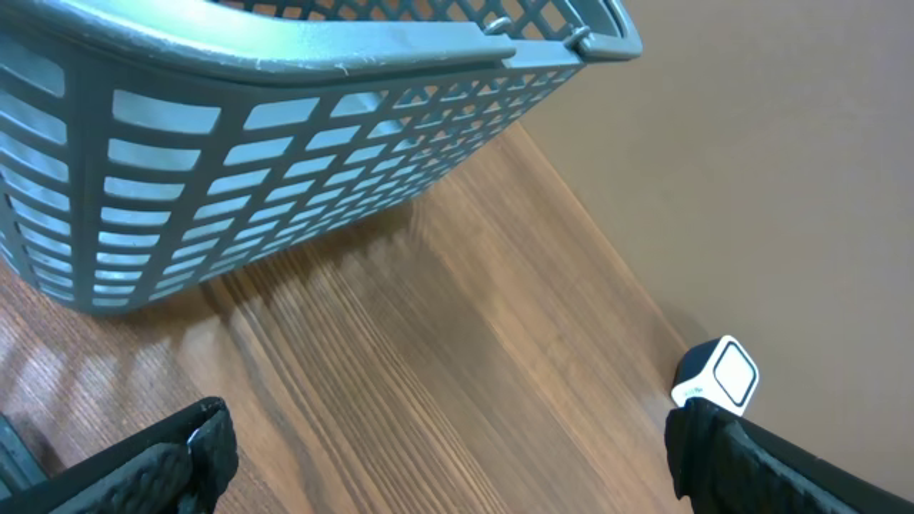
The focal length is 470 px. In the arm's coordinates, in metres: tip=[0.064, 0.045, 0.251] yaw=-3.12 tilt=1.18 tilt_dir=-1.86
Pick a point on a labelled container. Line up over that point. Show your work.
Labelled container: pixel (220, 127)
Where the gripper would land: below the image
Error right in the image ≈ -0.061 m
Error up in the image ≈ 0.089 m
Image right, in the arm's axes = (cos(yaw), sin(yaw)) = (cos(-3.12), sin(-3.12)) = (-1.000, -0.022)
Image up, in the arm's axes = (-sin(yaw), cos(yaw)) = (0.022, -1.000)
Move = error right × image right + error up × image up = -0.061 × (-1.000, -0.022) + 0.089 × (0.022, -1.000) = (0.063, -0.088) m
Target = tip + move = (0.064, 0.045) + (0.063, -0.088) = (0.127, -0.043) m
Length of the move = √(0.063² + (-0.088)²) = 0.108 m
Already lined up (within 0.02 m)? 0.108 ≥ 0.02, so no
